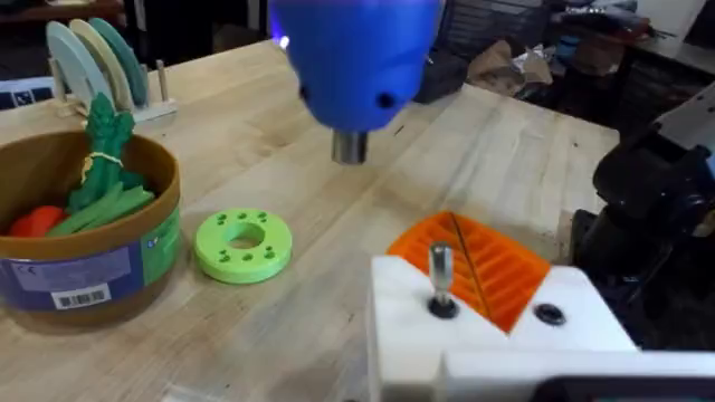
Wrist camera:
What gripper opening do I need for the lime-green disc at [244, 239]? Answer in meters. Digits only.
0.084
